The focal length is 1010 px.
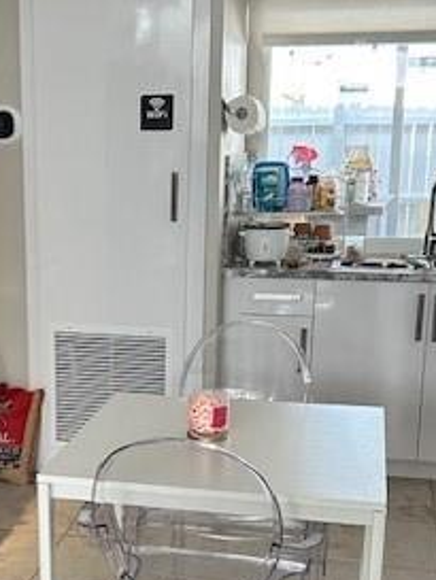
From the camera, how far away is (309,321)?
14.2 feet

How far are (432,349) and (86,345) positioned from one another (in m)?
1.44

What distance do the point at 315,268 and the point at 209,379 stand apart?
65 centimetres

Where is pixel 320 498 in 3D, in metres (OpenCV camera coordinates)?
(0.21, 0.42, 2.06)

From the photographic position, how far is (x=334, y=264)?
4455mm

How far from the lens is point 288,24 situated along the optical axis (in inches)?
188

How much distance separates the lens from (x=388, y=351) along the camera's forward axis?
430 centimetres

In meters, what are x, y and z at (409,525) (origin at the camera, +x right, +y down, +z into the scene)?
(0.73, 0.91, 3.91)

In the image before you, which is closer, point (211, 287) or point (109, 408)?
point (109, 408)

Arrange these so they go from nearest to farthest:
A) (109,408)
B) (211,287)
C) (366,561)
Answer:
(366,561), (109,408), (211,287)

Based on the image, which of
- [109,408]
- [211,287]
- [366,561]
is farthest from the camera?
[211,287]

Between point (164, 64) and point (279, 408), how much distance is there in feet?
6.12

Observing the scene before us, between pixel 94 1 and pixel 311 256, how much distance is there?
146 cm

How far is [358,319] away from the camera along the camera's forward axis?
14.1 feet

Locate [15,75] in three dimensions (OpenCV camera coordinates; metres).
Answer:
(-0.83, -0.87, 4.19)

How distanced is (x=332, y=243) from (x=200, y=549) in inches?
102

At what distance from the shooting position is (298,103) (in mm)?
4879

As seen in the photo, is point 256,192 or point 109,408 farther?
point 256,192

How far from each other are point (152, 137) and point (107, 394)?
1102 millimetres

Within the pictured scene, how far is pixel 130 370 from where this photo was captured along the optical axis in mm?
4287

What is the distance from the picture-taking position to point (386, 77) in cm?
481

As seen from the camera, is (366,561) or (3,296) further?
(3,296)

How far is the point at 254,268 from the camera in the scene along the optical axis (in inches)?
170
